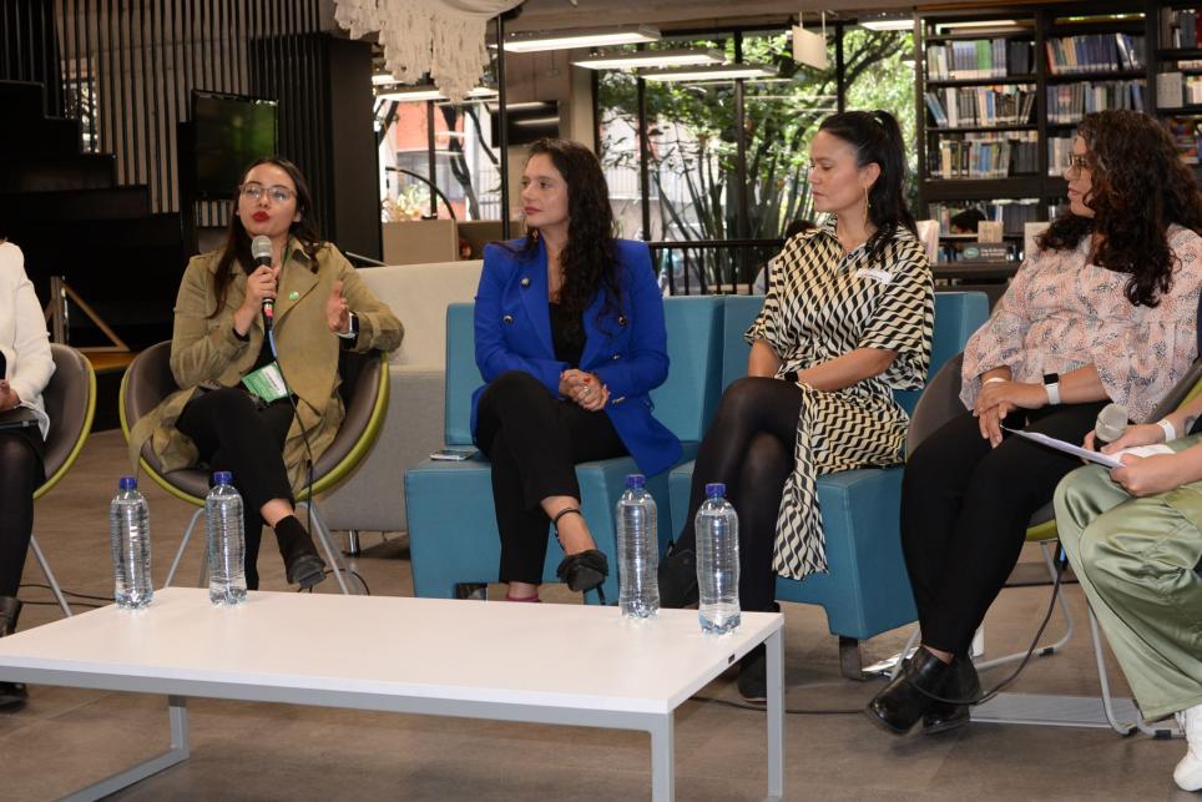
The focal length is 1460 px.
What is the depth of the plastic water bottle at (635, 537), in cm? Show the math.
Endpoints: (637, 473), (639, 618)
Actual size ≈ 24.1 cm
Size in the image = √((639 - 637)² + (618 - 473)²) = 145 px
Depth = focal length · actual size / size in the image = 1460 · 24.1 / 145 = 242.7 cm
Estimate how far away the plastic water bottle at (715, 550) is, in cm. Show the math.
Endpoints: (715, 483), (720, 635)
Actual size ≈ 24.7 cm
Size in the image = √((720 - 715)² + (635 - 483)²) = 152 px
Depth = focal length · actual size / size in the image = 1460 · 24.7 / 152 = 237.2 cm
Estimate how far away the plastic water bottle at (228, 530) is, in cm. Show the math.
Endpoints: (221, 471), (228, 605)
Actual size ≈ 24.7 cm
Size in the image = √((228 - 221)² + (605 - 471)²) = 134 px
Depth = focal length · actual size / size in the image = 1460 · 24.7 / 134 = 269.1 cm
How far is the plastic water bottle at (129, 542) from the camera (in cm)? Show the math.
Endpoints: (127, 475), (134, 608)
Actual size ≈ 24.1 cm
Size in the image = √((134 - 127)² + (608 - 475)²) = 133 px
Depth = focal length · actual size / size in the image = 1460 · 24.1 / 133 = 264.6 cm
